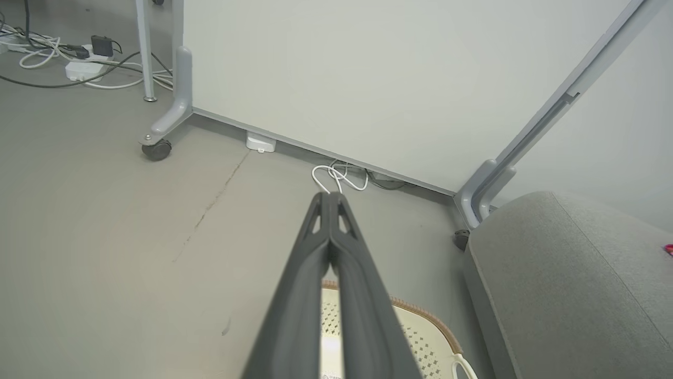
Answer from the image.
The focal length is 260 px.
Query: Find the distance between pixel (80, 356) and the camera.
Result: Around 353 millimetres
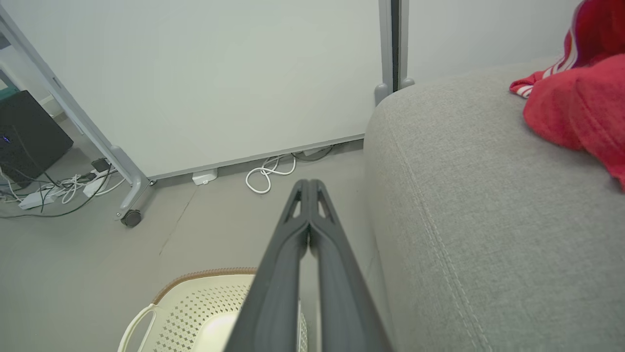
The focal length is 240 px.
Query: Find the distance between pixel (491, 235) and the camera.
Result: Around 188 millimetres
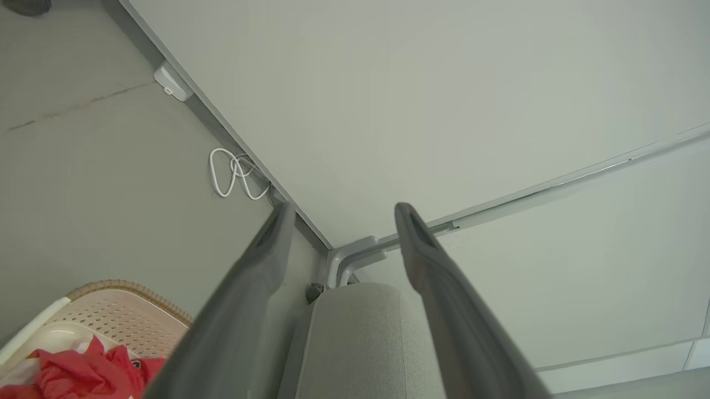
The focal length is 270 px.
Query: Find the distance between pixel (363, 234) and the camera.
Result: Around 932 millimetres
